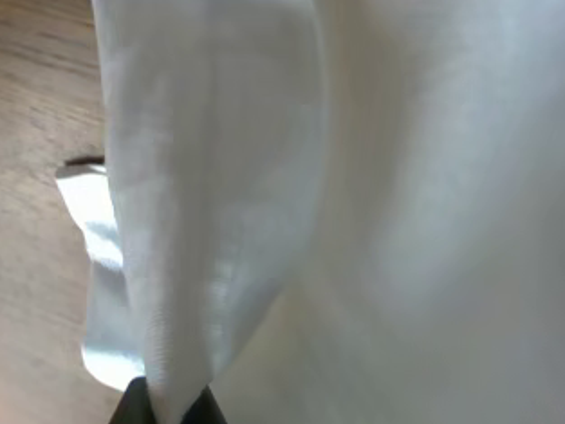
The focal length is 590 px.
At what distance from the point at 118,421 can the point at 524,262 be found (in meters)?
0.15

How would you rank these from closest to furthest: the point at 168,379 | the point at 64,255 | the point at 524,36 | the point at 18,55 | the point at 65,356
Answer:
the point at 168,379, the point at 524,36, the point at 18,55, the point at 64,255, the point at 65,356

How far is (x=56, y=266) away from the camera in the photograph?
264mm

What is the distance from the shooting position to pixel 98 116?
0.688 ft

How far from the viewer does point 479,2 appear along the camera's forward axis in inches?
6.26

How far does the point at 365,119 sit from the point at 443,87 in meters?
0.02

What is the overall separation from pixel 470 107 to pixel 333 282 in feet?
0.23

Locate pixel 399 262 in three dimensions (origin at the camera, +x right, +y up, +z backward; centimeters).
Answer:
(3.6, -1.6, -19.8)

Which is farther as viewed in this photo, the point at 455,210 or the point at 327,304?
the point at 327,304

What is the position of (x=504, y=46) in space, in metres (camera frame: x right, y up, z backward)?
(0.056, 0.043, -0.163)

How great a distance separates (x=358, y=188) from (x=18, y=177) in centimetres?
14.6

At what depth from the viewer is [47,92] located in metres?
0.21

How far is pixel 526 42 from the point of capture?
0.16 metres

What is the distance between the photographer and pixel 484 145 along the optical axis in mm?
176

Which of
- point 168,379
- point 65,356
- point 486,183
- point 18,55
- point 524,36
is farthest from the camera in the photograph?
point 65,356

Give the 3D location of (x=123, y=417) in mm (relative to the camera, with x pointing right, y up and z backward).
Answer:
(-21, -27, -75)

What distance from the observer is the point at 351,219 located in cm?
19.5

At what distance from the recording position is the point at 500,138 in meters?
0.17

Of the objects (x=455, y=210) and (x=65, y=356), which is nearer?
(x=455, y=210)

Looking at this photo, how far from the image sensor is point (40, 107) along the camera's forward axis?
0.21m

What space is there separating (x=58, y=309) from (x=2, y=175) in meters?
0.08

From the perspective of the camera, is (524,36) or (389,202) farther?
(389,202)

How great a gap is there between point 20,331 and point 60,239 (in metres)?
0.09
